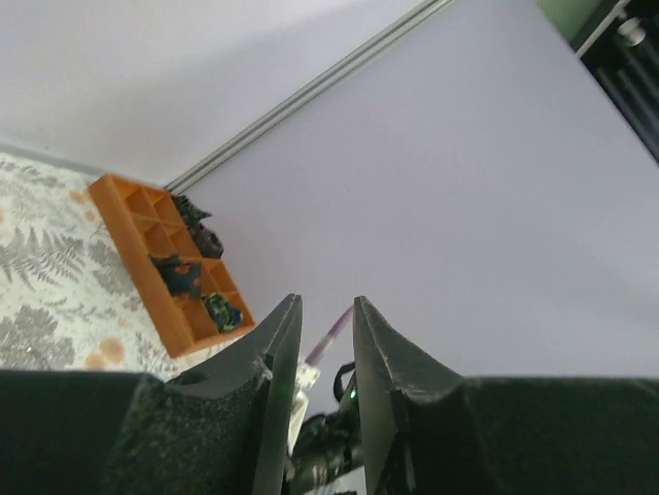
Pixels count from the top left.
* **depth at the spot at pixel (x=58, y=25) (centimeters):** 49.8
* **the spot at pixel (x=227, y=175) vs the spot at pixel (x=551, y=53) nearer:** spot at pixel (x=551, y=53)
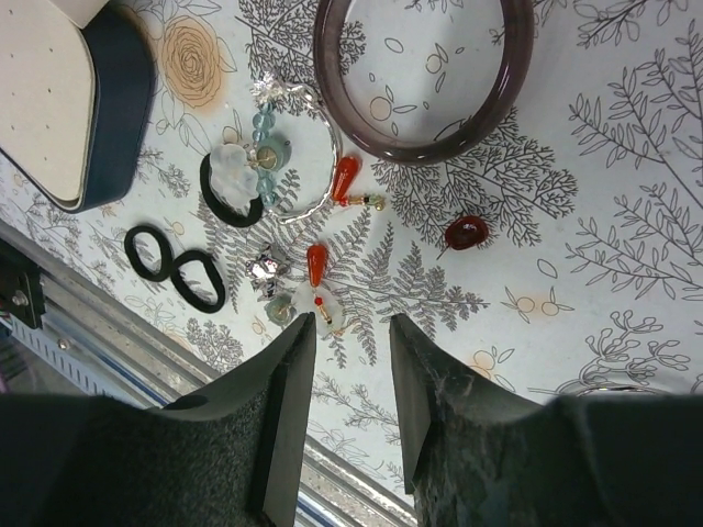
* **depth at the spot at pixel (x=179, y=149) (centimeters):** 22.3
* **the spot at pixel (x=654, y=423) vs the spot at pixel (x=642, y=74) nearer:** spot at pixel (x=654, y=423)
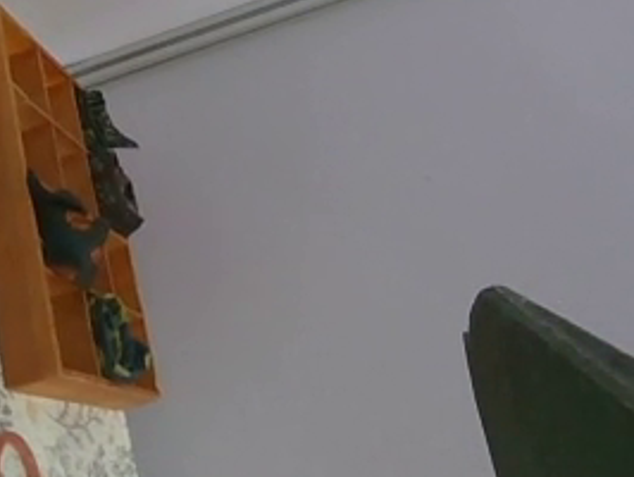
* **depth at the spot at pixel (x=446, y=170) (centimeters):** 105.5
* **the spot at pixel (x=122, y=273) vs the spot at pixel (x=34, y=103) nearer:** spot at pixel (x=34, y=103)
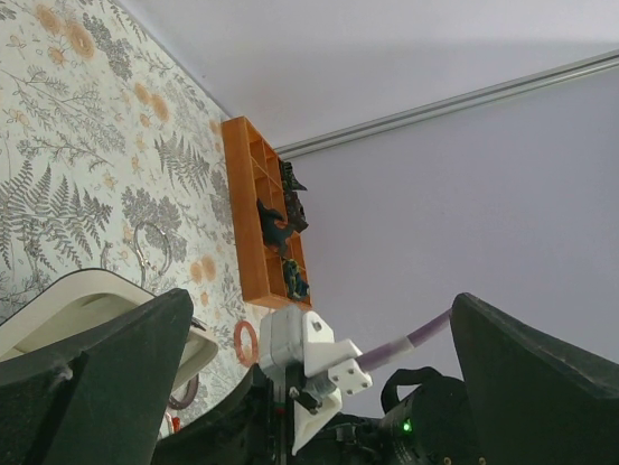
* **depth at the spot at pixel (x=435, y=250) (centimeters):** 100.1
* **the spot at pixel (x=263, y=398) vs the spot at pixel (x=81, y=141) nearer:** spot at pixel (x=263, y=398)
